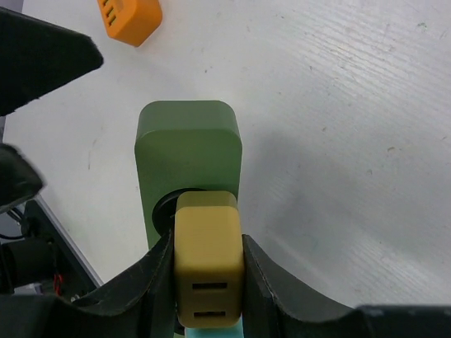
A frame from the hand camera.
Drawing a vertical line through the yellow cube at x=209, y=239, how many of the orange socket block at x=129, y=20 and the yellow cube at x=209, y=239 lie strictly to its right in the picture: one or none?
none

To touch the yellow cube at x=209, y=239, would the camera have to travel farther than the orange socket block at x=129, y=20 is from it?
no

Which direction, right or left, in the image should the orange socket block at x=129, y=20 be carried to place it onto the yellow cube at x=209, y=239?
right

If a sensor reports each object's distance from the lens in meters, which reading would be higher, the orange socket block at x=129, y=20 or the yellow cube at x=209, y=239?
the orange socket block

